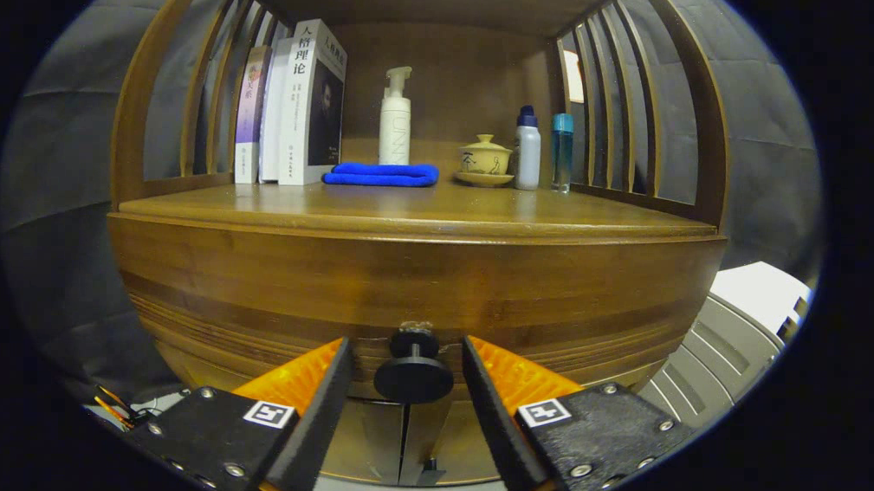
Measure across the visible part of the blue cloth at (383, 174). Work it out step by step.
Physical span: about 13.8 cm
Opposite edges: (327, 173), (437, 176)
Span in pixels = sqrt((437 - 327)^2 + (176 - 173)^2) = 110 px
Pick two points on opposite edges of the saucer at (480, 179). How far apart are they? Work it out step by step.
Physical span: about 7.4 cm
Opposite edges: (455, 178), (508, 181)
Span in pixels = sqrt((508 - 455)^2 + (181 - 178)^2) = 53 px
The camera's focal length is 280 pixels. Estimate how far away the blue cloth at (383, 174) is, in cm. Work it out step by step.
Distance = focal length * physical span / span in pixels = 280 * 13.8 / 110 = 35.1 cm
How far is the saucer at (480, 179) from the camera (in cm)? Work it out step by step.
Distance = focal length * physical span / span in pixels = 280 * 7.4 / 53 = 39.1 cm
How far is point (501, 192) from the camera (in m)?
0.311
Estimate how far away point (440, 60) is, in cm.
43.4
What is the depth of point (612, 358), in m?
0.157
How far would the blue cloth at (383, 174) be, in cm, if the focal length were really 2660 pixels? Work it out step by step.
Distance = focal length * physical span / span in pixels = 2660 * 13.8 / 110 = 333.7 cm
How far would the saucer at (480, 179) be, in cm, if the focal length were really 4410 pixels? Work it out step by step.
Distance = focal length * physical span / span in pixels = 4410 * 7.4 / 53 = 615.7 cm
